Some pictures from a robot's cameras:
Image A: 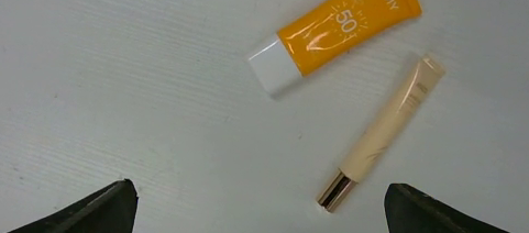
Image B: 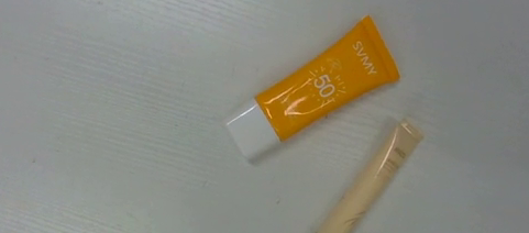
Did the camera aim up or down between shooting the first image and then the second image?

Up

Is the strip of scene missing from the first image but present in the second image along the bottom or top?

Top

